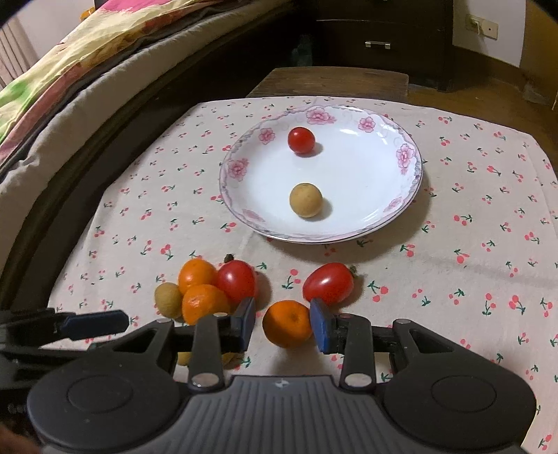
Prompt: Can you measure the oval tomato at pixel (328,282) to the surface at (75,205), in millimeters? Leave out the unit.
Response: 348

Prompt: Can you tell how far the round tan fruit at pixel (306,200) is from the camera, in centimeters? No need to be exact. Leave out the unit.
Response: 21

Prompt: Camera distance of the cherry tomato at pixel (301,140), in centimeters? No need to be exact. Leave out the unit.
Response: 25

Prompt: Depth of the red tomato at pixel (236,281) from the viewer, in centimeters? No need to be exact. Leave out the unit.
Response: 18

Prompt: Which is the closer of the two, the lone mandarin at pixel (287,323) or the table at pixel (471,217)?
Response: lone mandarin

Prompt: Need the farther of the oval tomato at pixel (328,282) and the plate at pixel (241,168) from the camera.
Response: plate

